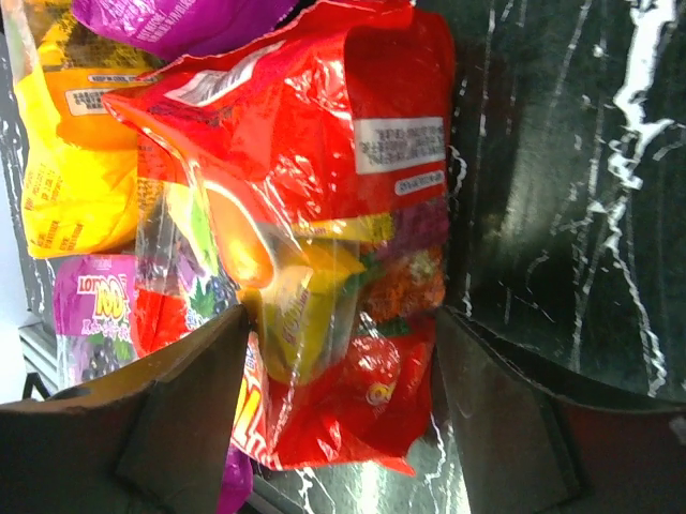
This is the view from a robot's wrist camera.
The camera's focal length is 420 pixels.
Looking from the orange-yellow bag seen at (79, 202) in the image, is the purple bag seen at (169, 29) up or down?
Up

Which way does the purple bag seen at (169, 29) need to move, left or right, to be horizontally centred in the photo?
Right

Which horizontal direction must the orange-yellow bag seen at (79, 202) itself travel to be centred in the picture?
Right

